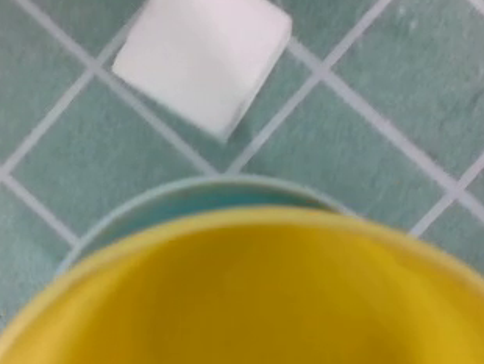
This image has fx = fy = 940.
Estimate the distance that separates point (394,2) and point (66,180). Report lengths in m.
0.11
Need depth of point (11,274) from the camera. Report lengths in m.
0.27
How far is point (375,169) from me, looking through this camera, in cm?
27
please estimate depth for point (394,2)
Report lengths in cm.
27
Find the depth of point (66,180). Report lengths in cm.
27
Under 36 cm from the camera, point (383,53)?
yes
